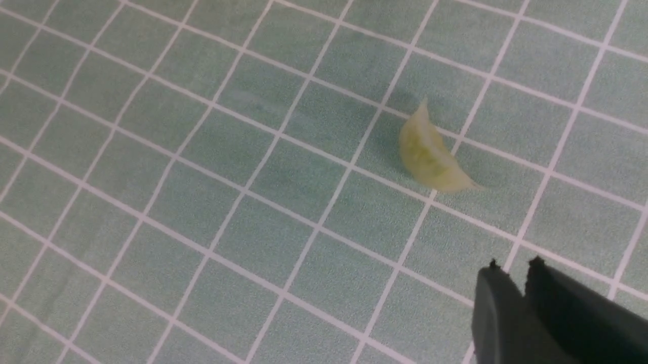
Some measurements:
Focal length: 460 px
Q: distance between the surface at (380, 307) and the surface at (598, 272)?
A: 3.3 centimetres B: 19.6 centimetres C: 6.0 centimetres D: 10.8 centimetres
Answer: D
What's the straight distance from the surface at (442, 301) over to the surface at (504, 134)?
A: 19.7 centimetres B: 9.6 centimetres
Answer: B
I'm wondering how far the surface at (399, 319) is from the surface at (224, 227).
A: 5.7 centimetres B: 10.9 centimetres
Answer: B
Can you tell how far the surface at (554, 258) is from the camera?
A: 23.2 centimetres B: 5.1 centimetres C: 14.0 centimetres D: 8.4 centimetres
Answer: A
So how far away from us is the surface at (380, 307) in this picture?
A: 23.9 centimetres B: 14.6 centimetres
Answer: A
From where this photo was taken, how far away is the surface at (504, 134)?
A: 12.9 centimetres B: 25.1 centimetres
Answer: B
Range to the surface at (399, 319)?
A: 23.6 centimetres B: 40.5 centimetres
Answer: A
